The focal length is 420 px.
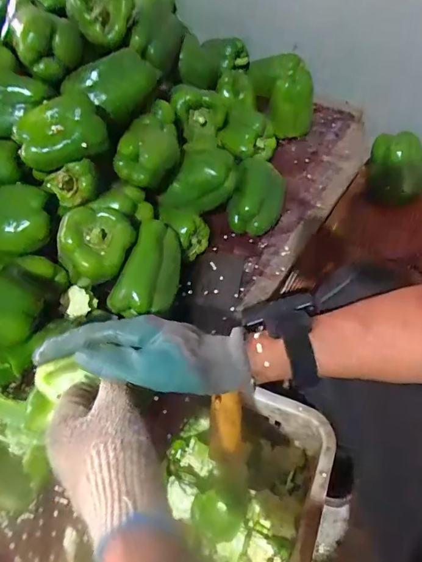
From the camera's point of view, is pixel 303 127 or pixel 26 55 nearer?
pixel 26 55

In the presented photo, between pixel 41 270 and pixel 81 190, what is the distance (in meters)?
0.106

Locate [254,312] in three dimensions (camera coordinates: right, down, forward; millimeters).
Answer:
(53, 38, 514)

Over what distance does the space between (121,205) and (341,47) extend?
513mm

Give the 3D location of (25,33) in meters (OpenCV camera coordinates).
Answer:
(-0.210, -0.281, 0.476)

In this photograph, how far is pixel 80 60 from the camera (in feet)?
1.670

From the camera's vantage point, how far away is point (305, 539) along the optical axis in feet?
1.375

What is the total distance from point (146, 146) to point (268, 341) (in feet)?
0.976

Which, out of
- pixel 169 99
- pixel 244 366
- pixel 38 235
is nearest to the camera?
pixel 244 366

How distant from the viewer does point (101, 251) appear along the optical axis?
445mm

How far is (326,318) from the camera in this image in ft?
1.120

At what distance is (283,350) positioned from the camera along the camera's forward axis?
332 mm

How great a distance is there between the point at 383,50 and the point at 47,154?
2.077 feet

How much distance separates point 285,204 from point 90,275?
313 mm

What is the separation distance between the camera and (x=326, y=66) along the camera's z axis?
808 mm

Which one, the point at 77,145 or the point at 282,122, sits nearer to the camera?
the point at 77,145

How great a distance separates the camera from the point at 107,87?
19.83 inches

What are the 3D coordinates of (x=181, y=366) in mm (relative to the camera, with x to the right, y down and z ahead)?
(-22, 64, 318)

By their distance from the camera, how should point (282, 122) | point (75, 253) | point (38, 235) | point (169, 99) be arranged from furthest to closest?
point (282, 122), point (169, 99), point (38, 235), point (75, 253)

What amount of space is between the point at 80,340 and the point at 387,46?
0.722 m

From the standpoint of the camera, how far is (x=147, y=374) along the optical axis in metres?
0.318

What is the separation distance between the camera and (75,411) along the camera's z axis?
0.311 m

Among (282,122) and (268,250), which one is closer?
(268,250)
